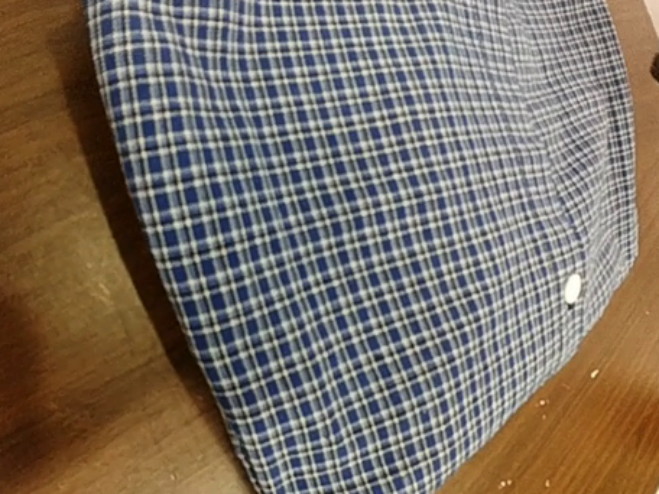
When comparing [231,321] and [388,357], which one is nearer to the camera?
[231,321]

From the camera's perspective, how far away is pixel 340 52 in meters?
0.149

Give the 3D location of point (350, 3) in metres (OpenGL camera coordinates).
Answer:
(0.006, 0.083, -0.152)

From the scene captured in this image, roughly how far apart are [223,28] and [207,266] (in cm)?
6.8

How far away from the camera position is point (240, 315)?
12.5cm

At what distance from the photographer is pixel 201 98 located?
0.122m

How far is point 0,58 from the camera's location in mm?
117

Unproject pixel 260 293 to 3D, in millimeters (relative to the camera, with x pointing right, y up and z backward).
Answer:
(-18, -12, -130)

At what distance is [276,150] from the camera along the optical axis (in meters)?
0.140

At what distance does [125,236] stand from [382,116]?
8.7 centimetres

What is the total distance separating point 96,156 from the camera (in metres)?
0.131

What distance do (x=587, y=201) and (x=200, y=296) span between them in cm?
18.3

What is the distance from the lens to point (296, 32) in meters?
0.144

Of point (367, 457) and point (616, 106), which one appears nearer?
point (367, 457)

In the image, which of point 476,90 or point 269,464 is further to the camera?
point 476,90

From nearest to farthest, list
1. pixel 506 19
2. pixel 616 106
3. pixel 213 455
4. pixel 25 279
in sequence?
pixel 25 279 < pixel 213 455 < pixel 506 19 < pixel 616 106

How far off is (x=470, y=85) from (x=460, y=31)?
0.024 m

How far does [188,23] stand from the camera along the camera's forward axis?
0.120m

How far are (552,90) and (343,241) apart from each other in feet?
0.530

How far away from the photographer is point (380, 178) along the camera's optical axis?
0.151m

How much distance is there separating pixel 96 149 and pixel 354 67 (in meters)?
0.084

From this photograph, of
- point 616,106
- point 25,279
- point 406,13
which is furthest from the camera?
point 616,106

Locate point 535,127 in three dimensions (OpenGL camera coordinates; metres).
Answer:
(0.093, 0.057, -0.206)
